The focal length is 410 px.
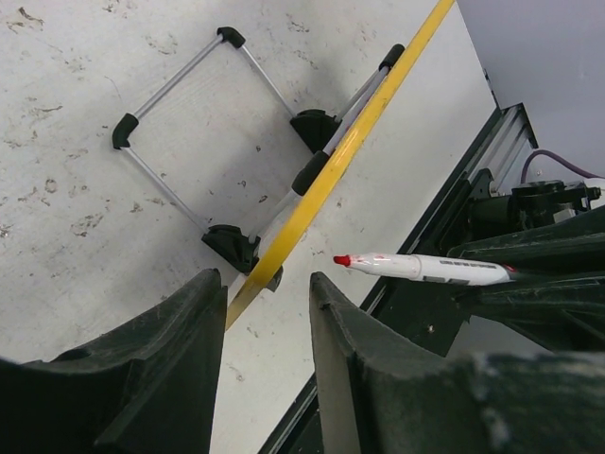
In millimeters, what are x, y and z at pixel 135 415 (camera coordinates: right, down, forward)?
(-25, 28, 59)

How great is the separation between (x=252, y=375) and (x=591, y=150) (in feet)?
2.40

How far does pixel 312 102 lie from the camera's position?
1.355ft

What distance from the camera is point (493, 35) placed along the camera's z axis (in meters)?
0.71

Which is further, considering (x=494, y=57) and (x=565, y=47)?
(x=494, y=57)

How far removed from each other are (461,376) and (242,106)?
0.35 m

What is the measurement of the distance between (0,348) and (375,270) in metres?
0.22

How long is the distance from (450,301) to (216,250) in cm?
35.1

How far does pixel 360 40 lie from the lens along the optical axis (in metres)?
0.48

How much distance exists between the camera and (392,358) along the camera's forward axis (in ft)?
0.24

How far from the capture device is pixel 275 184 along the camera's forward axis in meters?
0.37

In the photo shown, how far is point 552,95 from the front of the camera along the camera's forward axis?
72.8 centimetres

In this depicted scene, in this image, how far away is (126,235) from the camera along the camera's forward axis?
27.7cm

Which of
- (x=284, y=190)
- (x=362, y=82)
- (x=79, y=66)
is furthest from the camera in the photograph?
(x=362, y=82)

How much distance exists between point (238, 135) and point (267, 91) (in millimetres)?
58

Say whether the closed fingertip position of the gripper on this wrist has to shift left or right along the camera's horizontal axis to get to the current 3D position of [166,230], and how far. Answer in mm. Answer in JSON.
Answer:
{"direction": "left", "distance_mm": 86}

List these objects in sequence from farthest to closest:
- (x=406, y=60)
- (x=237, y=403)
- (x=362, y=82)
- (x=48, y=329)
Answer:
(x=362, y=82), (x=237, y=403), (x=48, y=329), (x=406, y=60)

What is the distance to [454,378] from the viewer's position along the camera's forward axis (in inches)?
1.36

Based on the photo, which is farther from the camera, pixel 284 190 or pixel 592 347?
pixel 284 190

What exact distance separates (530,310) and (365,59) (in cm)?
38.2

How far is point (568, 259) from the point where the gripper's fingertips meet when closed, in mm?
127

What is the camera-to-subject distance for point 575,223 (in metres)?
0.17

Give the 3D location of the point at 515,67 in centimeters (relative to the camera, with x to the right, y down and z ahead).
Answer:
(36.8, -27.6, 72.9)

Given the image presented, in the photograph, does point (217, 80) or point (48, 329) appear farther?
point (217, 80)

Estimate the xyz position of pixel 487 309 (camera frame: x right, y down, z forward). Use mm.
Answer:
(76, 34, 172)

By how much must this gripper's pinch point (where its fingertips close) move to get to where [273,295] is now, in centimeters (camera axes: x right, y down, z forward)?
(-1.2, 4.1, 20.7)

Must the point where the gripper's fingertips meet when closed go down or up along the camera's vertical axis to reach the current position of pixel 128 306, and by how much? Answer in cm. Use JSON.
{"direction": "down", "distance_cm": 3.6}
